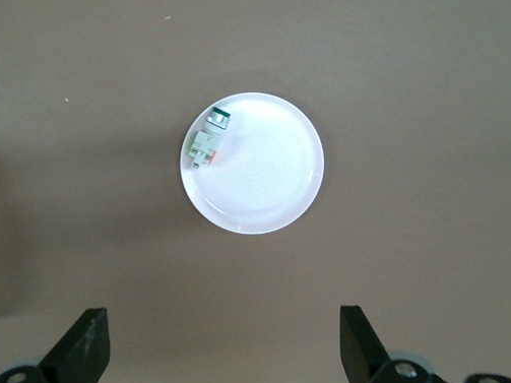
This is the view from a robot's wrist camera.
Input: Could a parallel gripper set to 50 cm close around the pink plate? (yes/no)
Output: Yes.
